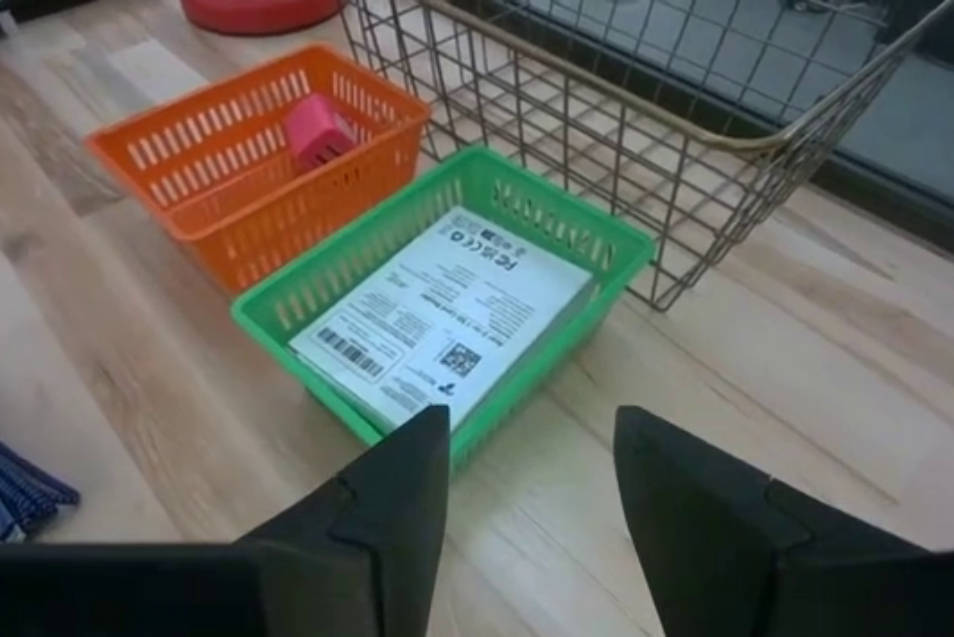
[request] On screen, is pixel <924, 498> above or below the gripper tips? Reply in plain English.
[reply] Pixel <924, 498> appears below the gripper tips in the frame.
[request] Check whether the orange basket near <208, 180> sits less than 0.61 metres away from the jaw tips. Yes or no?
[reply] Yes.
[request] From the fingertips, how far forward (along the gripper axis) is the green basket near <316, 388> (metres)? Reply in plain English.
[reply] Around 0.099 metres to go.
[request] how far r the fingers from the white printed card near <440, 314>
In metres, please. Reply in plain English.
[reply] Distance is 0.155 metres.
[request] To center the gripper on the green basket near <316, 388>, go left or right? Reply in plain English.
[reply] The answer is left.
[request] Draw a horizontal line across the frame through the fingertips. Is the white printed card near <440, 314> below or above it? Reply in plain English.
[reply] In the frame, the white printed card near <440, 314> is above the fingertips.
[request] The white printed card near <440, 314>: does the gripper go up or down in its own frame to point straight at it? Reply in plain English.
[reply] The gripper should go down.
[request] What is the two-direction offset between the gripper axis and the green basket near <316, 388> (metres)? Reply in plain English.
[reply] Move the gripper 0.072 metres left and 0.041 metres down.
